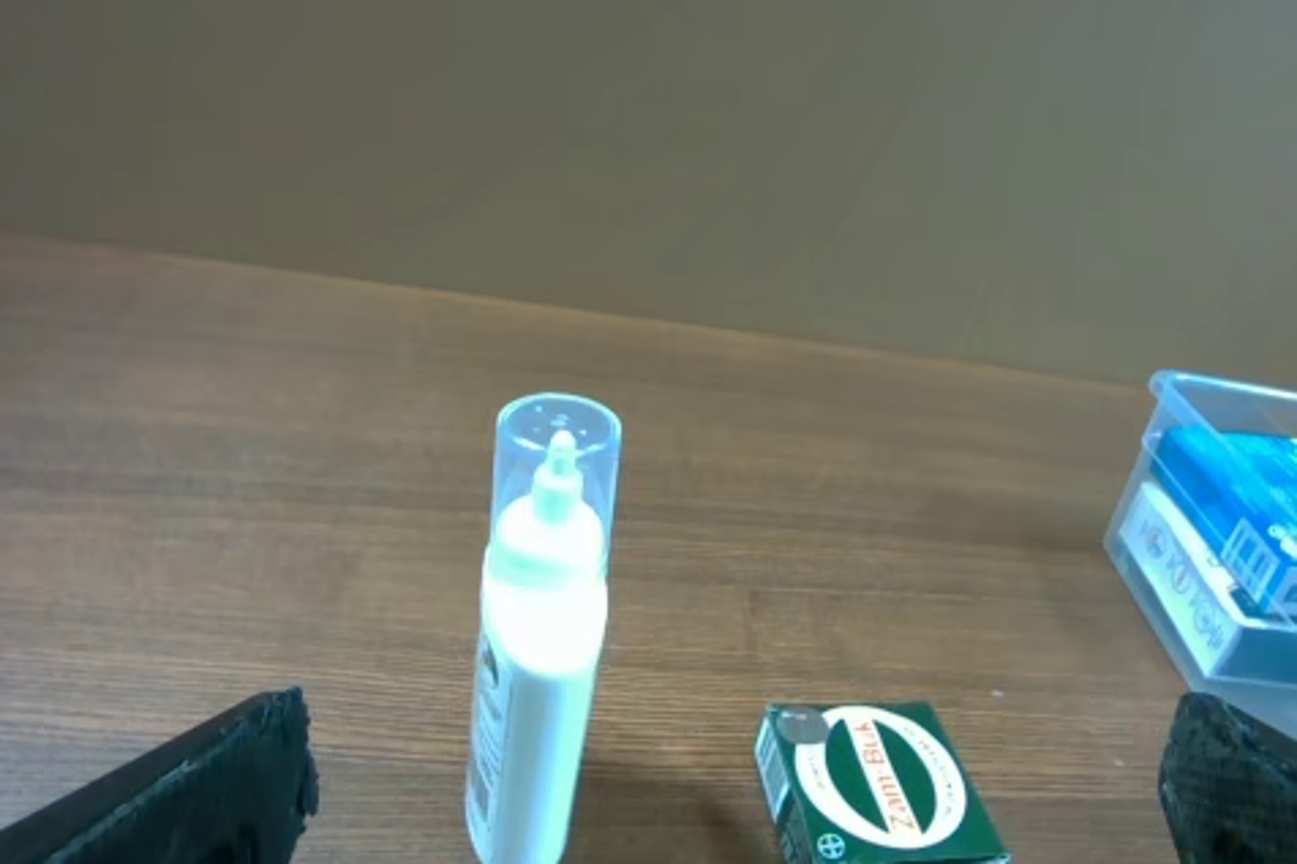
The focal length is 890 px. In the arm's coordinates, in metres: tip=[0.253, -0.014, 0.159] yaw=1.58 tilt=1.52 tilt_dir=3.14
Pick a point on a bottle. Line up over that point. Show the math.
Bottle: pixel (557, 453)
Going straight down, the gripper lands: below the image
Offset right in the image ≈ -0.035 m
Offset up in the image ≈ 0.099 m
Image right, in the arm's axes = (cos(yaw), sin(yaw)) = (cos(1.58), sin(1.58)) = (-0.009, 1.000)
Image up, in the arm's axes = (-sin(yaw), cos(yaw)) = (-1.000, -0.009)
Move = offset right × image right + offset up × image up = -0.035 × (-0.009, 1.000) + 0.099 × (-1.000, -0.009) = (-0.099, -0.036) m
New position = tip + move = (0.253, -0.014) + (-0.099, -0.036) = (0.154, -0.050) m
Distance to move = √((-0.099)² + (-0.036)²) = 0.105 m
Lined up to begin with (within 0.02 m)? 0.105 ≥ 0.02, so no
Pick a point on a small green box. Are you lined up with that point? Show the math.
Small green box: pixel (889, 840)
Going straight down, the gripper lands: below the image
Offset right in the image ≈ 0.074 m
Offset up in the image ≈ 0.101 m
Image right, in the arm's axes = (cos(yaw), sin(yaw)) = (cos(1.58), sin(1.58)) = (-0.009, 1.000)
Image up, in the arm's axes = (-sin(yaw), cos(yaw)) = (-1.000, -0.009)
Move = offset right × image right + offset up × image up = 0.074 × (-0.009, 1.000) + 0.101 × (-1.000, -0.009) = (-0.102, 0.073) m
New position = tip + move = (0.253, -0.014) + (-0.102, 0.073) = (0.151, 0.059) m
Distance to move = √((-0.102)² + 0.073²) = 0.125 m
Lined up (within 0.02 m)? 0.125 ≥ 0.02, so no
